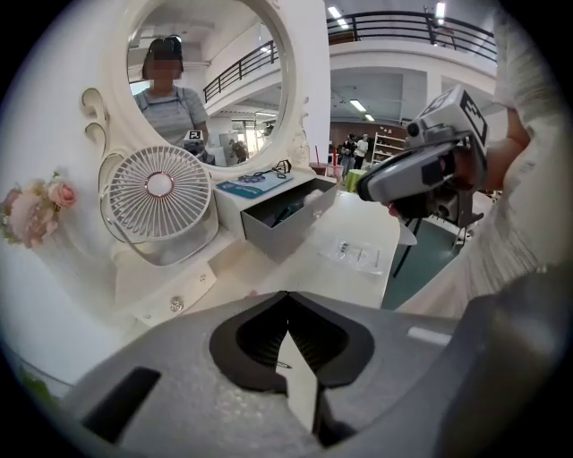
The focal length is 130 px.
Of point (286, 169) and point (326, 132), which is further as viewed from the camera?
point (326, 132)

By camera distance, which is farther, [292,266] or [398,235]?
[398,235]

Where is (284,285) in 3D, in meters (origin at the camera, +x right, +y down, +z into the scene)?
(-0.005, 0.124, 0.258)

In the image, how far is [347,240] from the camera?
0.361 meters

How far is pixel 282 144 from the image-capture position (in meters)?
0.403

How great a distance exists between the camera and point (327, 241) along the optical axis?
36.3 centimetres

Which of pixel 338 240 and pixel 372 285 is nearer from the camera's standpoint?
pixel 372 285

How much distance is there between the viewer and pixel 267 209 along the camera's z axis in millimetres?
304

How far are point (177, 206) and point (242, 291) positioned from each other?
194 mm

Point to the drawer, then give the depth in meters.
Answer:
(286, 229), 0.200 meters

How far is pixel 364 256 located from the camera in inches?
12.11

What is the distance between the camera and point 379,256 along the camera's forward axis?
30.2 cm

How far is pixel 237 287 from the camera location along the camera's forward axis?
0.838 feet

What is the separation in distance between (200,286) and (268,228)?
190mm

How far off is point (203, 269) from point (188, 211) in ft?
0.395

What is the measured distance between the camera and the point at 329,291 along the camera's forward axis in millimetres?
243

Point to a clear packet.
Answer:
[358, 253]

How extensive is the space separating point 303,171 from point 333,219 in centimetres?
19.9

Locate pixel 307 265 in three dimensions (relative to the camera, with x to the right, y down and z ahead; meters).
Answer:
(0.048, 0.093, 0.300)
